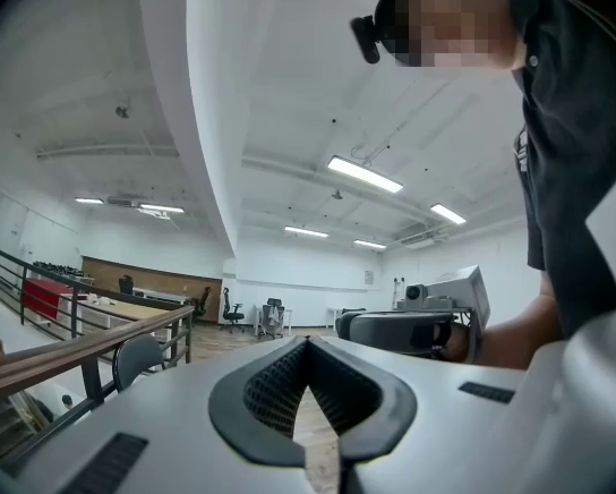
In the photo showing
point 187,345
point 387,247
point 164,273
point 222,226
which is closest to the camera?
point 187,345

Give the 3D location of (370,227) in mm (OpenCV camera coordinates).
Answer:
(2061, -661, 5424)

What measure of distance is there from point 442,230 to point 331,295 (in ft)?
13.712

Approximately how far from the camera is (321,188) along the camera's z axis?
372.6cm

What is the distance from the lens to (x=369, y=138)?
2.442 metres

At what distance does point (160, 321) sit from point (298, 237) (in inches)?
207.02

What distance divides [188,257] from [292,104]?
16.065 feet

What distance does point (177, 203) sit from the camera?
3891 mm

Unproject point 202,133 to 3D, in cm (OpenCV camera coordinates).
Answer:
(-71.0, -78.0, 92.7)

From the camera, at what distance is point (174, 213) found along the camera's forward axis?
424.2 centimetres

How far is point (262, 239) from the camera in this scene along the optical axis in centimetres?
551.3

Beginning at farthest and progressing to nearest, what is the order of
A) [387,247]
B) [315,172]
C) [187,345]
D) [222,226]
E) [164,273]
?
[387,247] → [164,273] → [315,172] → [222,226] → [187,345]

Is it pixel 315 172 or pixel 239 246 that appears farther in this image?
pixel 239 246

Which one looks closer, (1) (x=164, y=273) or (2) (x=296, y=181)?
(2) (x=296, y=181)

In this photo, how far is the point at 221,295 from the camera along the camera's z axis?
182.89 inches

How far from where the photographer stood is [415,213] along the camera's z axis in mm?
4238

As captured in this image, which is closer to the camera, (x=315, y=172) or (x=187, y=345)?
(x=187, y=345)

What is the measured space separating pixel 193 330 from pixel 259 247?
10.236 feet

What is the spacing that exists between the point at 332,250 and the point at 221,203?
4.795 meters

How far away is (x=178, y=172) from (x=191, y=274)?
3007 mm

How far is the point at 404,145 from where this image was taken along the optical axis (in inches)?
96.76

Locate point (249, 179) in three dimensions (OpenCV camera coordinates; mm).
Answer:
(-1255, -1471, 3470)

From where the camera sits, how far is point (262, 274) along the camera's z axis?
208.78 inches
